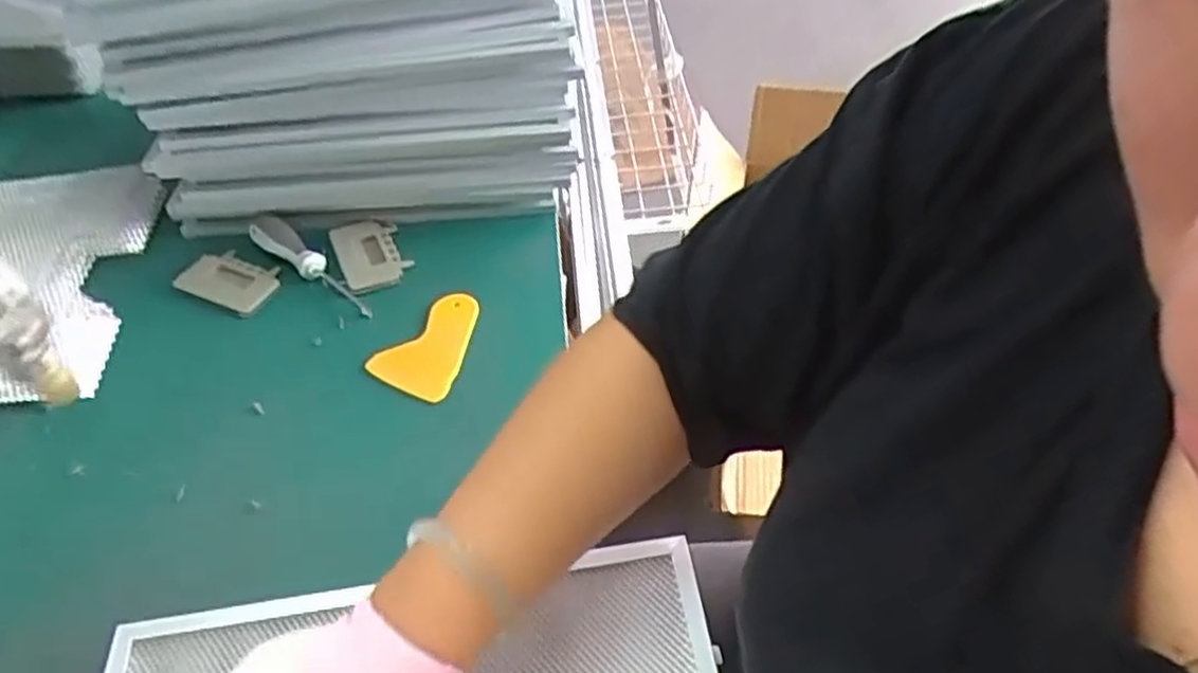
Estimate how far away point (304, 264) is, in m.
0.690
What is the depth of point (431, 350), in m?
0.634
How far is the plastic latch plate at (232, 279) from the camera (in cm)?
69.5
